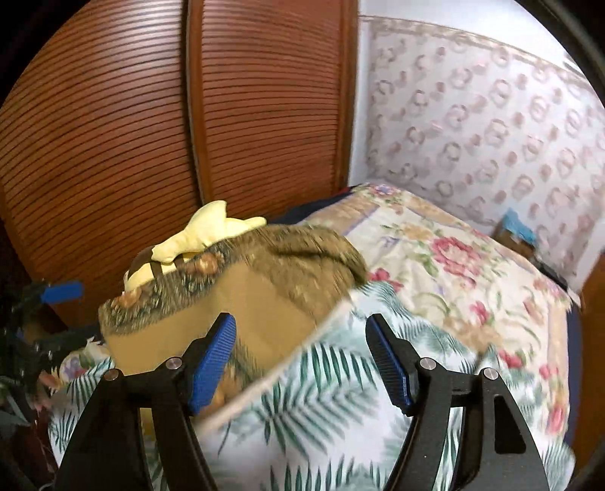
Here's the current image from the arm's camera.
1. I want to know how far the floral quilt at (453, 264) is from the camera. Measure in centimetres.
roughly 69.1 cm
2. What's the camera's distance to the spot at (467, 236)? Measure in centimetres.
roughly 85.5 cm
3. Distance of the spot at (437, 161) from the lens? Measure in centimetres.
roughly 140.1 cm
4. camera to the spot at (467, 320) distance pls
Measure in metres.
roughly 0.510 m
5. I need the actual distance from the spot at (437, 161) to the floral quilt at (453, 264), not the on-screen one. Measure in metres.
roughly 1.117 m
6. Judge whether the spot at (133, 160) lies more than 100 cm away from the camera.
nope
